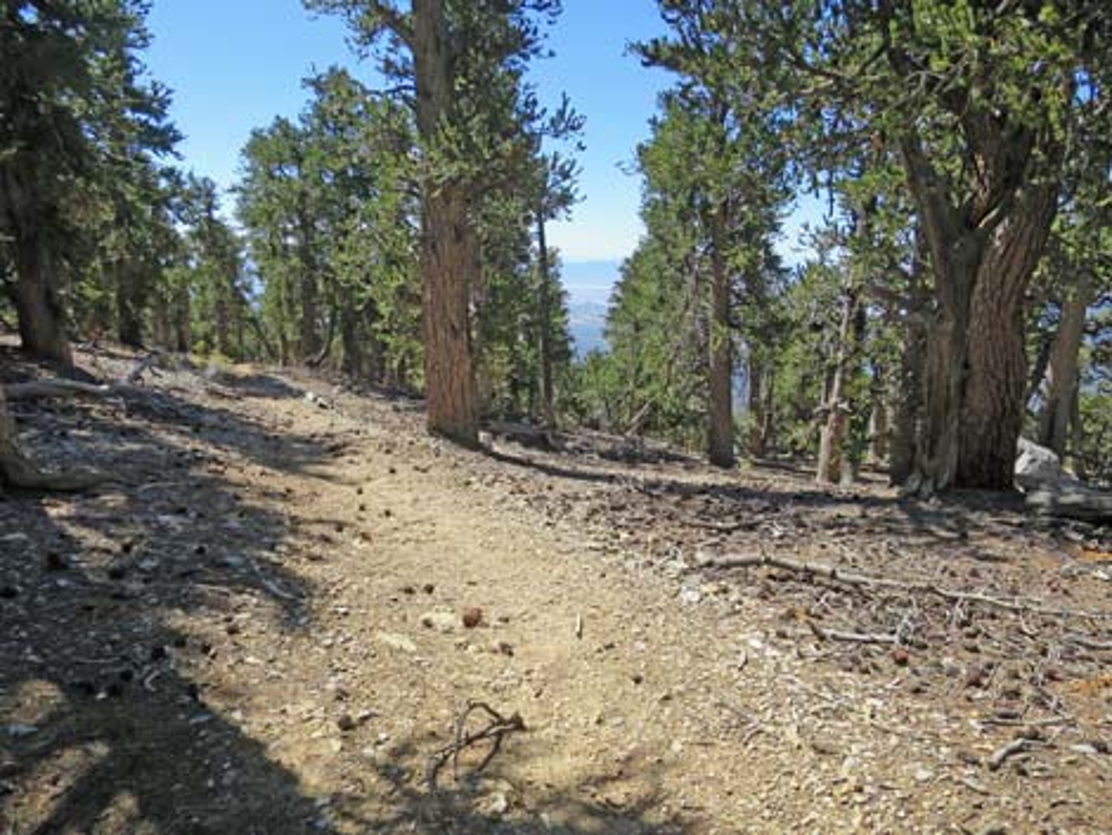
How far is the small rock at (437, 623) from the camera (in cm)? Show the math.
Opposite edges: (419, 621), (460, 621)
True size ~ 26.3 cm
Size in pixels = 460 - 419 = 41 px
Focal length ~ 670 px
Depth = focal length * true size / size in pixels = 670 * 26.3 / 41 = 429.8 cm
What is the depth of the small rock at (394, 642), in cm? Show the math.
Opposite edges: (375, 637), (417, 647)
True size ~ 25.8 cm
Size in pixels = sqrt((417 - 375)**2 + (647 - 637)**2) = 43 px
Depth = focal length * true size / size in pixels = 670 * 25.8 / 43 = 402.0 cm
